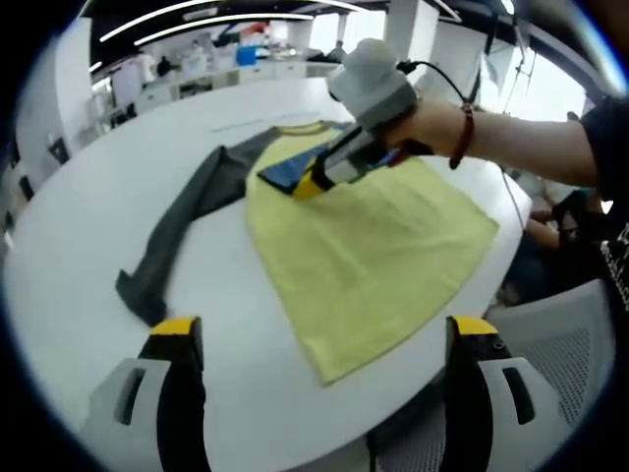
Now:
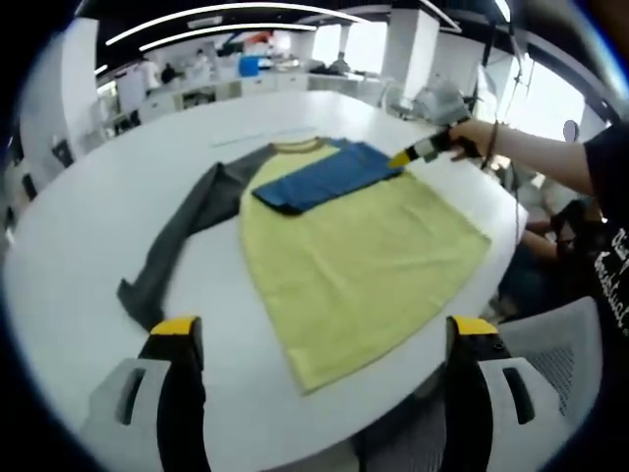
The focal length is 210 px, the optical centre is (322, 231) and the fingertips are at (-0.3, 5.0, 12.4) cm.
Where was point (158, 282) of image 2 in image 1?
[159, 272]
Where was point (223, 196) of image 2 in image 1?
[227, 178]
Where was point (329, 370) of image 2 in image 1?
[348, 359]
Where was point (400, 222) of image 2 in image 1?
[409, 205]
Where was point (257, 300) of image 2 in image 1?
[268, 284]
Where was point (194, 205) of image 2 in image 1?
[196, 189]
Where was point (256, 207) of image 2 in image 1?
[262, 189]
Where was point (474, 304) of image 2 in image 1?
[485, 290]
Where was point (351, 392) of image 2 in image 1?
[371, 382]
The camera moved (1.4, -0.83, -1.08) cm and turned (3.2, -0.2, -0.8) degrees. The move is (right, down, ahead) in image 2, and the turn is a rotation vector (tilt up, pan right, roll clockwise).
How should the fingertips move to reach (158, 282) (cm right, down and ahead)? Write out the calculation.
Match in image 1: (159, 272)
Lens distortion: too large to triangulate
Depth ~ 17.9 cm
Right of the camera ~ -18.8 cm
Down from the camera ~ 5.9 cm
From the fingertips = (right, down, depth) - fingertips = (-18.8, 5.9, 17.9) - (-0.3, 5.0, 12.4) = (-18.5, 0.9, 5.5) cm
Would the fingertips close on that exact spot? no
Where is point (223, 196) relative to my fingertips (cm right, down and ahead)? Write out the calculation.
Match in image 1: (227, 178)
Lens distortion: small
With the camera's turn undone = (227, 178) rotated by (-3.2, 0.2, 0.8) degrees = (230, 189)
Disparity in x = 230 - 223 = 7 px, too small to triangulate
Depth ~ 29.3 cm
Right of the camera ~ -15.2 cm
Down from the camera ~ -5.4 cm
From the fingertips = (right, down, depth) - fingertips = (-15.2, -5.4, 29.3) - (-0.3, 5.0, 12.4) = (-14.9, -10.4, 16.9) cm
Would the fingertips close on that exact spot? no
